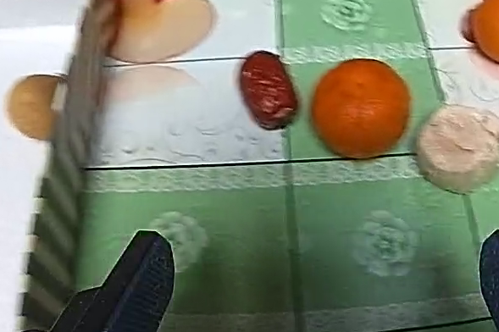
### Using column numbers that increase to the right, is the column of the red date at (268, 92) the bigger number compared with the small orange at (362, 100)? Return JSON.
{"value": "no"}

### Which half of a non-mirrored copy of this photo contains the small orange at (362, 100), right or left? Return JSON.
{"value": "right"}

